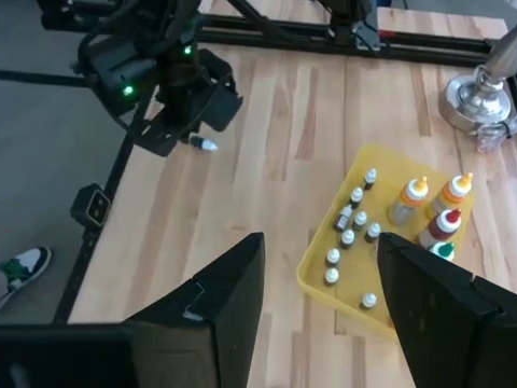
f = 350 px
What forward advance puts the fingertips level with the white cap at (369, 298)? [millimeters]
Approximately 294 millimeters
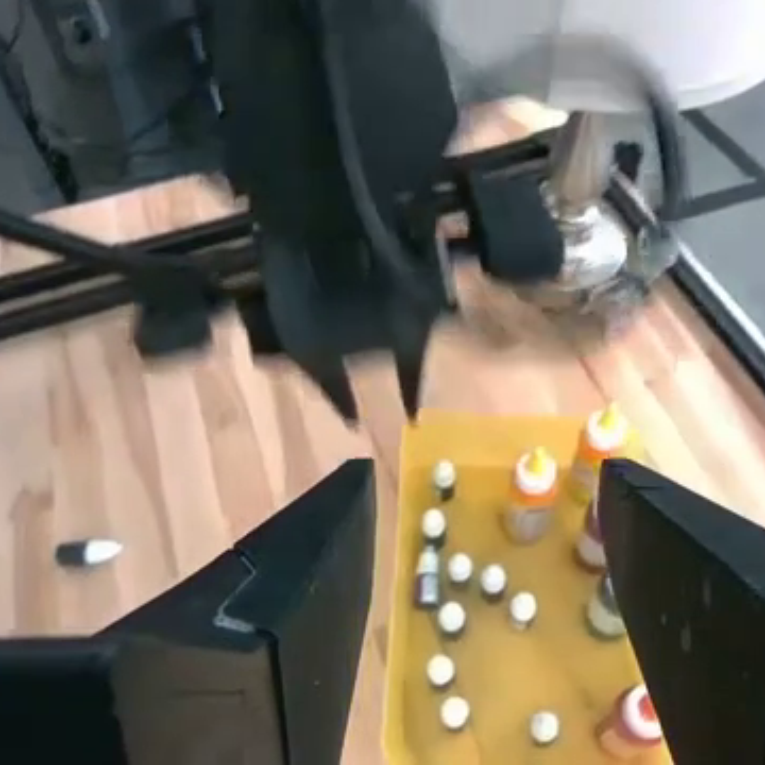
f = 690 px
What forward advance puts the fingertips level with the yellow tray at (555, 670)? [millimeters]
Approximately 297 millimeters
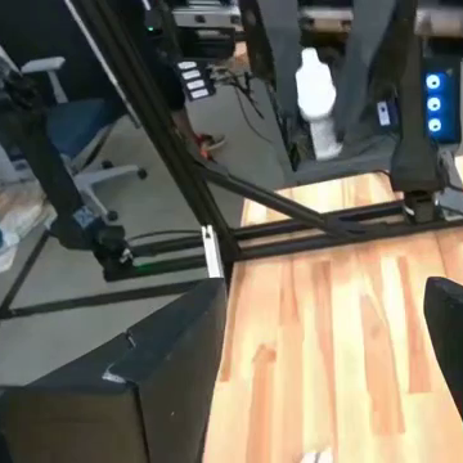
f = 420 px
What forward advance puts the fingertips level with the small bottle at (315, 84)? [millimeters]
Approximately 92 millimeters
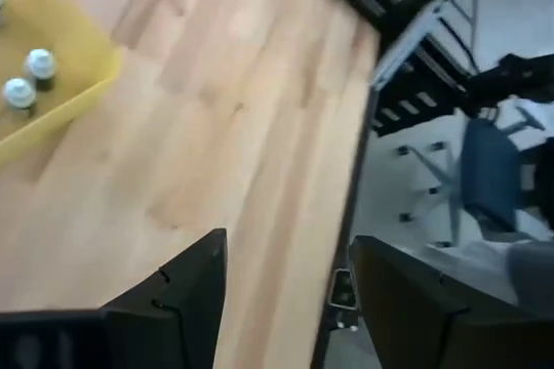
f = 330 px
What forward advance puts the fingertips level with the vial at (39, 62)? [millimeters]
Approximately 164 millimeters
